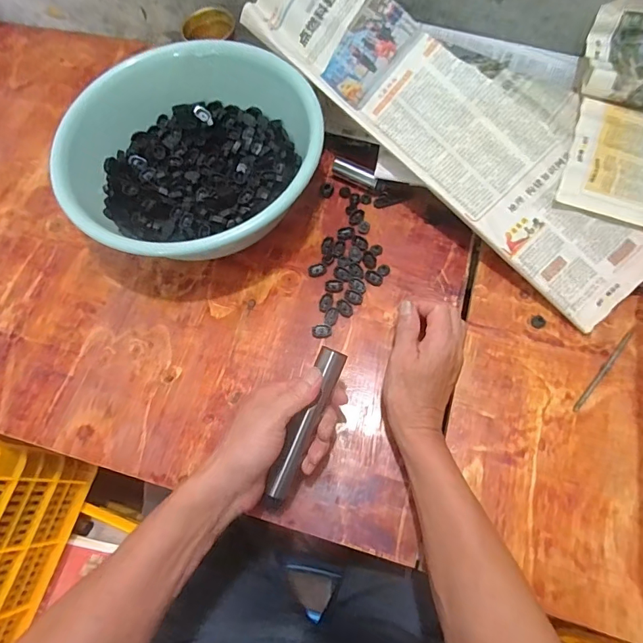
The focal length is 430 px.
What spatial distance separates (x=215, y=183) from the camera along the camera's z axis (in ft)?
1.799

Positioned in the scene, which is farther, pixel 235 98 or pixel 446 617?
pixel 235 98

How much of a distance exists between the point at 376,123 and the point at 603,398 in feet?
1.266

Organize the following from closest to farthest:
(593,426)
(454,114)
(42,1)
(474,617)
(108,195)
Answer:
(474,617)
(593,426)
(454,114)
(108,195)
(42,1)

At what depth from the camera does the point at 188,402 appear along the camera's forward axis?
46.6cm

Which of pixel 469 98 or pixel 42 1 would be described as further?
pixel 42 1

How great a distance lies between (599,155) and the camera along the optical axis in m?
0.459

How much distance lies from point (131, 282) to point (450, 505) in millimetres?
429

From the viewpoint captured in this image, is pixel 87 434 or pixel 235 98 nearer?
pixel 87 434

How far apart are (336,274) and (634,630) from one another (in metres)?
0.428

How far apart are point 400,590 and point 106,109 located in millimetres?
650

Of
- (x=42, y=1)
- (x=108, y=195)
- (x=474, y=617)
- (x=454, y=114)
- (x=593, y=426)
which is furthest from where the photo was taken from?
(x=42, y=1)

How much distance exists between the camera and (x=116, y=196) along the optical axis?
0.537m

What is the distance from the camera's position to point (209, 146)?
1.867 ft

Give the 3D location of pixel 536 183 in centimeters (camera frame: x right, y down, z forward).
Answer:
(23.4, -15.1, 46.9)

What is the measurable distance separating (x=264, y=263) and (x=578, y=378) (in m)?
0.368

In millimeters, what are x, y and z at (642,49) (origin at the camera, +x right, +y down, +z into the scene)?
(361, -305, 484)

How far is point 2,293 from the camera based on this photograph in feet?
1.742

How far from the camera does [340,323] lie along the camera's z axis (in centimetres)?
48.9

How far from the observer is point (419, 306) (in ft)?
1.422

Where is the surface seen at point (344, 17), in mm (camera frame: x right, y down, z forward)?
(27, -346, 490)

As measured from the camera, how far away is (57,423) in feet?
1.522

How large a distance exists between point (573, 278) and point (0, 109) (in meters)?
0.823
